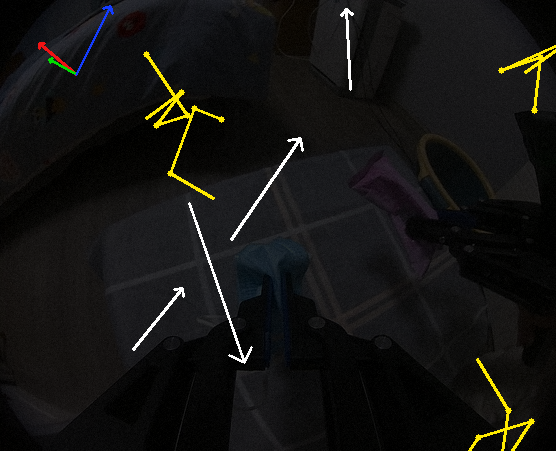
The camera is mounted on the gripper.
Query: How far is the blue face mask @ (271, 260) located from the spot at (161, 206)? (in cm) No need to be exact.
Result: 22 centimetres.
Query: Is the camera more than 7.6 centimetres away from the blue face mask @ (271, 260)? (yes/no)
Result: Yes.
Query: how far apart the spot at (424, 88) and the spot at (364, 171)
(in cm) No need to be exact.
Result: 93 centimetres.
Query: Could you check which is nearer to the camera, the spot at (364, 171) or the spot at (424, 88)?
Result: The spot at (364, 171).
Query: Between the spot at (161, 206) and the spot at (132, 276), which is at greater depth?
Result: The spot at (161, 206).
